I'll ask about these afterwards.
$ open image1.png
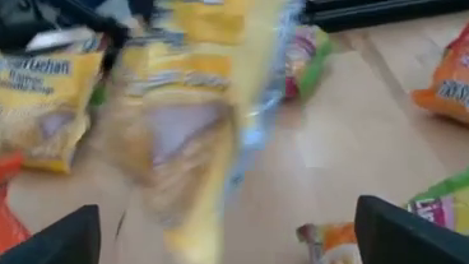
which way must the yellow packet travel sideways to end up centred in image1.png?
right
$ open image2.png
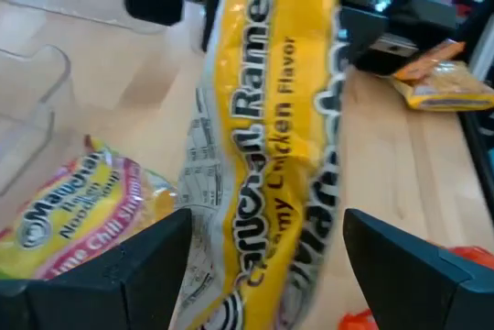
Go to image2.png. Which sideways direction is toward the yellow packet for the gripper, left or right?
right
